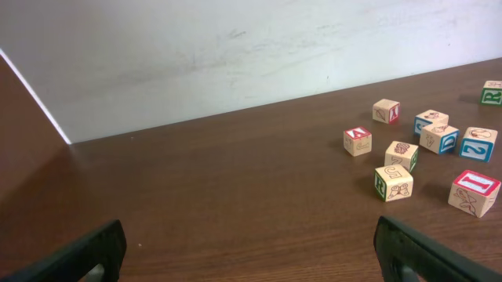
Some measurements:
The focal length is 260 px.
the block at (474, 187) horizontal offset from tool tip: 22.7 cm right.
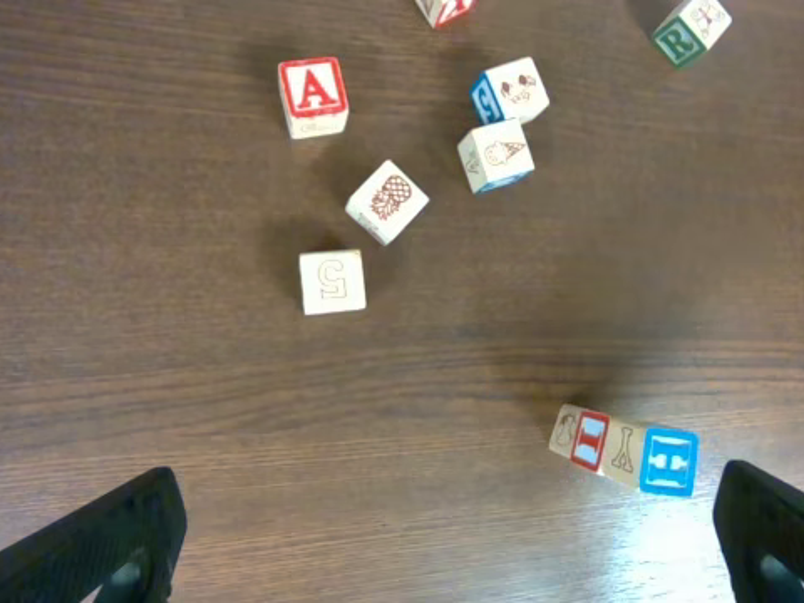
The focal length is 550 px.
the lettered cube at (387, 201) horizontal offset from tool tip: 3.4 cm left.
